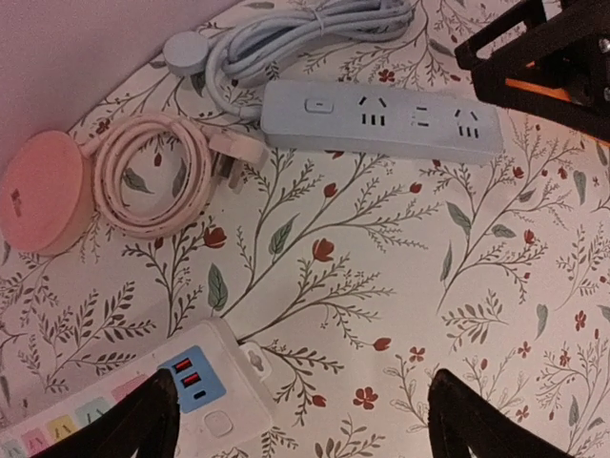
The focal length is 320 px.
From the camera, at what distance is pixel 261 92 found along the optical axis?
0.786ft

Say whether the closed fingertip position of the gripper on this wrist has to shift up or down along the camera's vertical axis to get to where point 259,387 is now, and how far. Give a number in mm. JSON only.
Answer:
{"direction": "down", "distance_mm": 48}

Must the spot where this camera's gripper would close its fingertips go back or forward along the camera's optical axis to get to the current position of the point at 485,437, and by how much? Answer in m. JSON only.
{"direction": "back", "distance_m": 0.035}

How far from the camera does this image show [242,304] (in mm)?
208

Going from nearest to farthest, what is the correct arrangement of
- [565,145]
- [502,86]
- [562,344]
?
[502,86]
[562,344]
[565,145]

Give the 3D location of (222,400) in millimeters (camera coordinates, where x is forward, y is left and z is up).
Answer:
(167, 47, -103)

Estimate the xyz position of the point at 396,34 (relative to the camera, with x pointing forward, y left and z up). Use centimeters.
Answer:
(24.5, -8.2, 16.6)

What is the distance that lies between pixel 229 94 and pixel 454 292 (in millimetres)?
225

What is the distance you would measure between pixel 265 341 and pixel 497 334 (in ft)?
0.549

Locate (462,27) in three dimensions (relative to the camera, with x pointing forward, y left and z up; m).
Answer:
(0.255, -0.159, 0.195)

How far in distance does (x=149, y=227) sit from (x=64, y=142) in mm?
107

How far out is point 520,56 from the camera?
0.101 m

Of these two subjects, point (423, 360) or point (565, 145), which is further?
point (565, 145)

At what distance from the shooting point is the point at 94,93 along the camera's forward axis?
0.766 feet

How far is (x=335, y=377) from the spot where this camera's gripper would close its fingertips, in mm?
118

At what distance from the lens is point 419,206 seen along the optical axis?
0.220 meters

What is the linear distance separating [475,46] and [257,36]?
6.09 inches

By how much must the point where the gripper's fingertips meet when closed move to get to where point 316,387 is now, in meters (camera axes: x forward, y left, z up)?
(0.104, -0.009, -0.056)

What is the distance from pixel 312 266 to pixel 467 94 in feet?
0.637

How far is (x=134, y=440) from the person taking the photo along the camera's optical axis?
0.207 ft

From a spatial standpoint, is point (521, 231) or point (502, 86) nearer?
point (502, 86)

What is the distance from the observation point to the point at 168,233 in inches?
8.23

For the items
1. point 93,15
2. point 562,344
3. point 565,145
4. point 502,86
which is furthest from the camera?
point 565,145

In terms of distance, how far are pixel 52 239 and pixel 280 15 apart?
23.9 cm

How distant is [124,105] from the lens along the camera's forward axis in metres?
0.241

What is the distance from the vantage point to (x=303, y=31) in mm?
221
